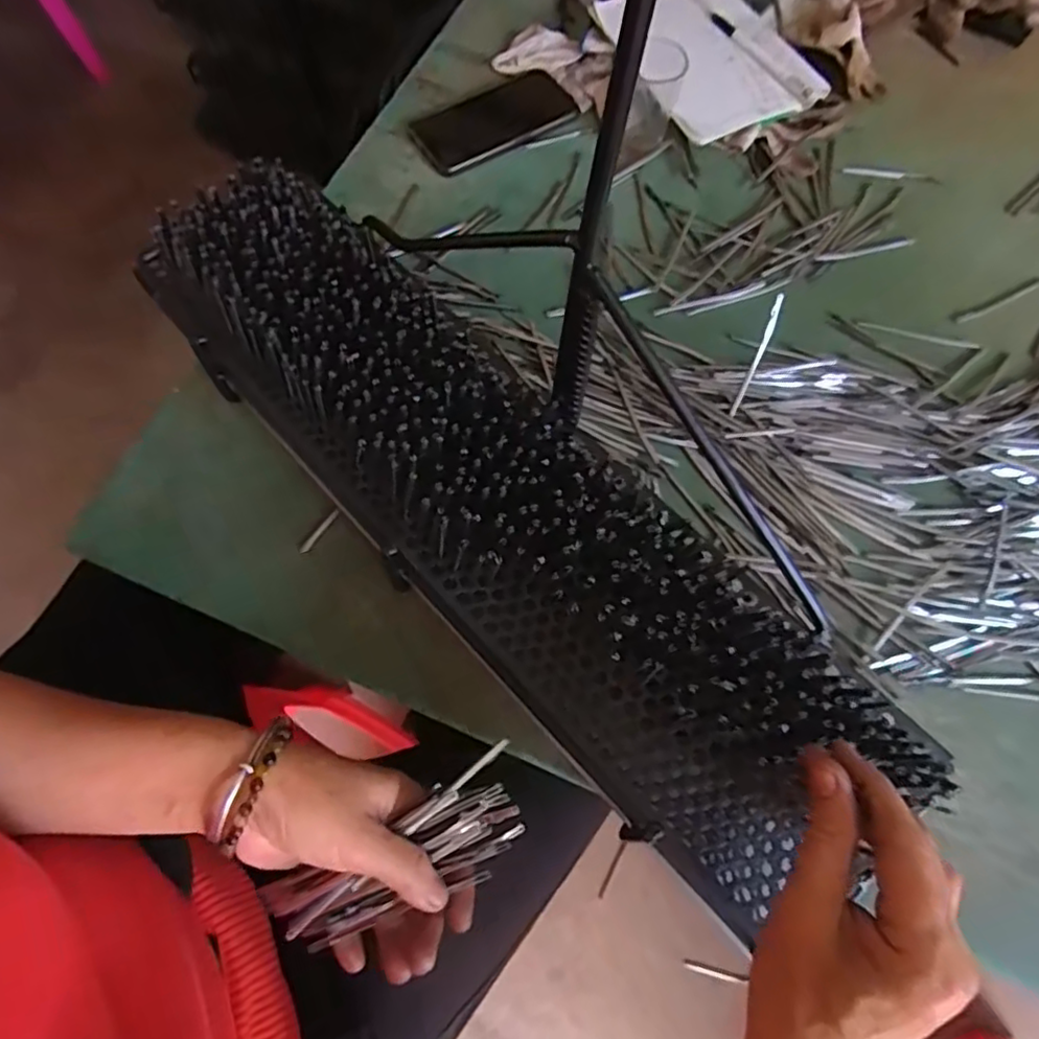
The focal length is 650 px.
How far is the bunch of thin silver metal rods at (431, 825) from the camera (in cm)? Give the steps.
Edges: (285, 938), (511, 799)
Real size across the view ~ 13.7 cm
Size in pixels = sqrt((511 - 285)**2 + (938 - 799)**2) = 265 px
Distance from the camera = focal length * real size / size in pixels = 650 * 13.7 / 265 = 33.6 cm
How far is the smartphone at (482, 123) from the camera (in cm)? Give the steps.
Edges: (421, 153), (565, 91)
Real size across the view ~ 15.7 cm
Size in pixels = sqrt((565 - 421)**2 + (153 - 91)**2) = 157 px
Distance from the camera = focal length * real size / size in pixels = 650 * 15.7 / 157 = 65.0 cm
